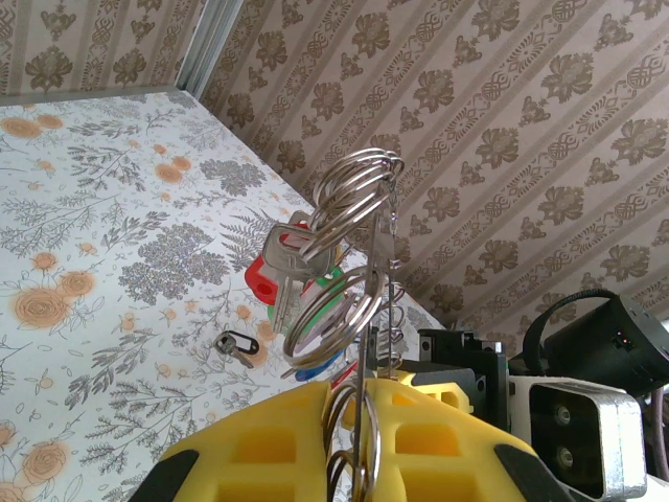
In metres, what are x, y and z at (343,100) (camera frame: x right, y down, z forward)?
(0.010, -0.274, 0.740)

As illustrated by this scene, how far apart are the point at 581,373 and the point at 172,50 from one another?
0.815 metres

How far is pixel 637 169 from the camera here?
610mm

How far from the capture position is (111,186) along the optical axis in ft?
1.746

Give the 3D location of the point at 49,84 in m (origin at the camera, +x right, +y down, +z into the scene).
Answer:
(-0.425, -0.247, 0.594)

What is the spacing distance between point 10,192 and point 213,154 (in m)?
0.321

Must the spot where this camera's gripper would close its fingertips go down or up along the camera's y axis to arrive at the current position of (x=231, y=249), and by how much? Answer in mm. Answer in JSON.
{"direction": "up", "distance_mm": 38}

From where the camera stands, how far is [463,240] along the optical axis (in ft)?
2.473

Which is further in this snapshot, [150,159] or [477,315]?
[477,315]

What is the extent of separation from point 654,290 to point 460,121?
0.424m

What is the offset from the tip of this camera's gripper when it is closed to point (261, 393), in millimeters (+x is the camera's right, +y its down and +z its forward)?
(-89, 128, 370)

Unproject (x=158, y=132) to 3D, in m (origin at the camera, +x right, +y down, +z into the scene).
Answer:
(-0.294, -0.195, 0.663)

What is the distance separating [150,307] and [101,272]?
0.065 meters

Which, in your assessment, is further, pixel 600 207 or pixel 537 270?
pixel 537 270

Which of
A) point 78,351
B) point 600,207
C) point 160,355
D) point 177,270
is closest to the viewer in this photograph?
point 78,351

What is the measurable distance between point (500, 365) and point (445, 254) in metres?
0.571

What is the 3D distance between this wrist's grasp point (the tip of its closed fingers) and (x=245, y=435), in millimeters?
30

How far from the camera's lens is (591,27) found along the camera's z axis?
56.6cm

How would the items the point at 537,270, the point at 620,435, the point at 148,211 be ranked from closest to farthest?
1. the point at 620,435
2. the point at 148,211
3. the point at 537,270

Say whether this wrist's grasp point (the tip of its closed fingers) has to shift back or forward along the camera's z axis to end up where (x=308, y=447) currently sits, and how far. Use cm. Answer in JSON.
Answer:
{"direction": "back", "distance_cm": 2.9}

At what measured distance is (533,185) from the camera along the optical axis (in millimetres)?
672

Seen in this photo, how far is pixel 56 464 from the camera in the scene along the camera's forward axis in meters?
0.319

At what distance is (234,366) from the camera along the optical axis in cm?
46.7

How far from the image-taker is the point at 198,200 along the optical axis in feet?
2.008

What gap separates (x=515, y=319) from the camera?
77.5 centimetres

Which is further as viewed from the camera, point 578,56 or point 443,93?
point 443,93

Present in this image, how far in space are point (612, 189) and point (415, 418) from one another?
70.9 centimetres
